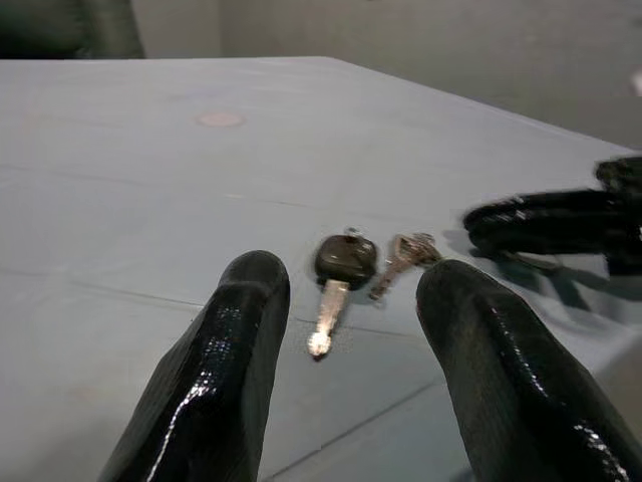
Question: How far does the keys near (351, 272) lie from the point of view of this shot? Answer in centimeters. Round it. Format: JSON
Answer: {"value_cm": 22}

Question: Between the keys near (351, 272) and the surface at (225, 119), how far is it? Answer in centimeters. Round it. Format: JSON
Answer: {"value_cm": 31}

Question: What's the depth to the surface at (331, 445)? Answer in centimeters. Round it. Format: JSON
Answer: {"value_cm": 15}

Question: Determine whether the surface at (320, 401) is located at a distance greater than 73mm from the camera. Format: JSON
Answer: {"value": true}

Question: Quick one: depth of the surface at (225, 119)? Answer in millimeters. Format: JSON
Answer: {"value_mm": 457}

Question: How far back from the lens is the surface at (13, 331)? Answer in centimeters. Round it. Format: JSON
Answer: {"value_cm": 18}

